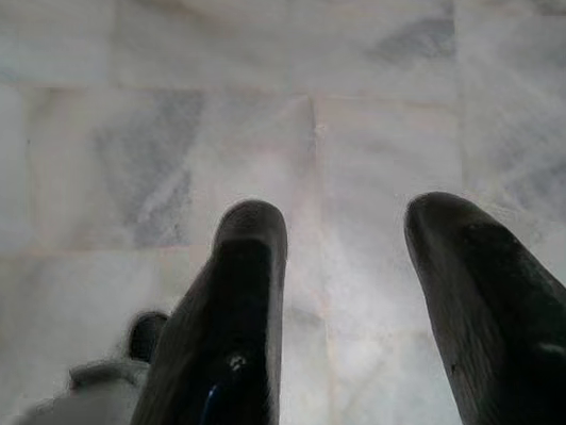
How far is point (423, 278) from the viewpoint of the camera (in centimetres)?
9.3

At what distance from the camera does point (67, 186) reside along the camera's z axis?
0.623 metres

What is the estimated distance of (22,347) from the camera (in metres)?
0.582

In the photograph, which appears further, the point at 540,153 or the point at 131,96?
the point at 540,153

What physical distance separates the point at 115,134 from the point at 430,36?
604 millimetres

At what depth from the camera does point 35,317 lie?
0.591 metres

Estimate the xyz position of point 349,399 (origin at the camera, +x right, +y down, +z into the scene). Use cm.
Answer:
(10.2, 28.7, 64.5)

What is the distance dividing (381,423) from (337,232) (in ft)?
0.988

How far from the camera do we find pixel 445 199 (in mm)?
92

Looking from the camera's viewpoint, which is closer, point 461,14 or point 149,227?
point 149,227

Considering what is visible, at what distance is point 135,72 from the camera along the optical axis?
66.6cm

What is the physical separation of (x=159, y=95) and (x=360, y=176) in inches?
13.78

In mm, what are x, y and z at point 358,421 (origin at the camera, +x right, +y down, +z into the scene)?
(115, 319, 643)

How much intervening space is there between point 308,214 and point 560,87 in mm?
602

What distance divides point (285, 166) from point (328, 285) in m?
0.202

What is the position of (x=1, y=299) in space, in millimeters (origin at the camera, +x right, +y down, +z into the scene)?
(-388, 121, 586)

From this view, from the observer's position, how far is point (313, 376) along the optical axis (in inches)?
25.20

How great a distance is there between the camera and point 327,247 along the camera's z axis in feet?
2.209

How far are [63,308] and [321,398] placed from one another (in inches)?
15.69

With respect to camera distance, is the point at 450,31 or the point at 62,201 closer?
the point at 62,201

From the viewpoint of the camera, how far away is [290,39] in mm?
736
